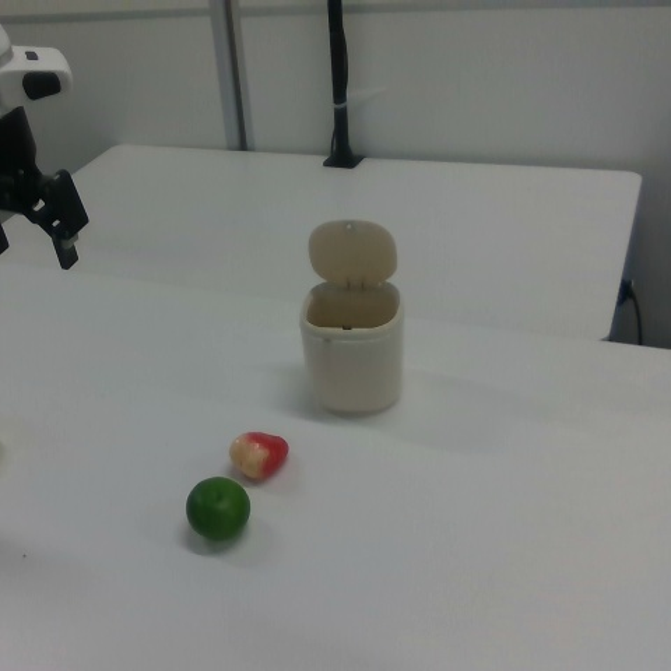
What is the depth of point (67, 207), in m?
0.802
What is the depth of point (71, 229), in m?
0.810
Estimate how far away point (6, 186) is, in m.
0.813
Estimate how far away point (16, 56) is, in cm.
75.1
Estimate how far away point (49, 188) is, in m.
0.784
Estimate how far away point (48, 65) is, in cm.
74.8
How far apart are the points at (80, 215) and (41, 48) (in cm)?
15.7
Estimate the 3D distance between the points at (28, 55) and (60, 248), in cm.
18.3
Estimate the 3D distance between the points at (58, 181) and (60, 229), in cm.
5.4
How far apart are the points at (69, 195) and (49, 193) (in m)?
0.021
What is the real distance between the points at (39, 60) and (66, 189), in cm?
11.7
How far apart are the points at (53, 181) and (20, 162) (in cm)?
3.5
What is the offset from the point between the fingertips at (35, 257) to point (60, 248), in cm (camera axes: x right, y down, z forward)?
3.5, -0.6, -4.4
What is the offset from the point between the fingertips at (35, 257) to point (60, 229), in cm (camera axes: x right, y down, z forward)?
3.7, -2.2, -5.9
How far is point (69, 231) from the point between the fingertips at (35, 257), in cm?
8.8
